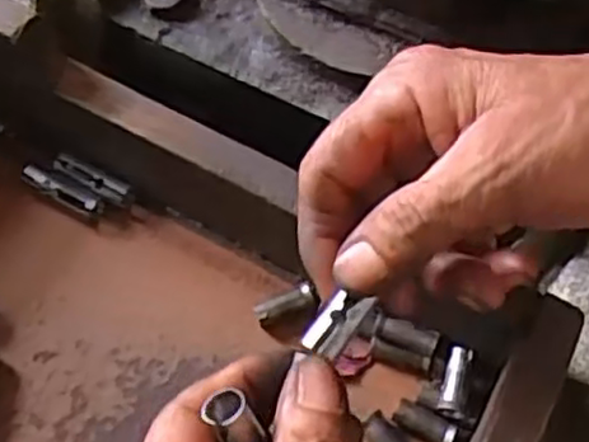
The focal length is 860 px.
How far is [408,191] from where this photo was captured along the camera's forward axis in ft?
0.82

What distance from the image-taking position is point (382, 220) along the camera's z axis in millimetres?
251

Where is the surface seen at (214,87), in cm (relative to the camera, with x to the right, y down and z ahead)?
(-3.5, -5.9, 37.8)

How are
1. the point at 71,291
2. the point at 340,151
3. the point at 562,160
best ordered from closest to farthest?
the point at 562,160 < the point at 340,151 < the point at 71,291

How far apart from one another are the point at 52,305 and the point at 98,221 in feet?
0.13

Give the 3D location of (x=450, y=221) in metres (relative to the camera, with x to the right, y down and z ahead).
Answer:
(0.044, 0.000, 0.243)

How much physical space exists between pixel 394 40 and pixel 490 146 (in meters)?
0.13

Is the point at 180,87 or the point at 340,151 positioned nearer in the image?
the point at 340,151

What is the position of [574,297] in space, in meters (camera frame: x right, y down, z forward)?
(0.115, 0.031, 0.355)

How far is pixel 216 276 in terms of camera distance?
36.6 centimetres

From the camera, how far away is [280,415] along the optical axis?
244 millimetres

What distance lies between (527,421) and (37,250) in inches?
8.27

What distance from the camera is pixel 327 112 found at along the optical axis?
0.36m

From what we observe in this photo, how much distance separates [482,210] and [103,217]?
190 millimetres

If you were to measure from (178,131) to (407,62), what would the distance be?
0.348 feet

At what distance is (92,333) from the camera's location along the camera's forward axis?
1.163 feet

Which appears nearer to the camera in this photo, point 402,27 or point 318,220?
point 318,220

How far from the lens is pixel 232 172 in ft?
1.06

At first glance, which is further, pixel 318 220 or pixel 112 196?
pixel 112 196

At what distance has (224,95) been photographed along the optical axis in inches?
14.89

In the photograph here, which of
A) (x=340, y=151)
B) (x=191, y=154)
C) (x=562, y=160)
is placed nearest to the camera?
(x=562, y=160)

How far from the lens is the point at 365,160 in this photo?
26.6cm

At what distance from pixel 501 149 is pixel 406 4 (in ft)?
0.42
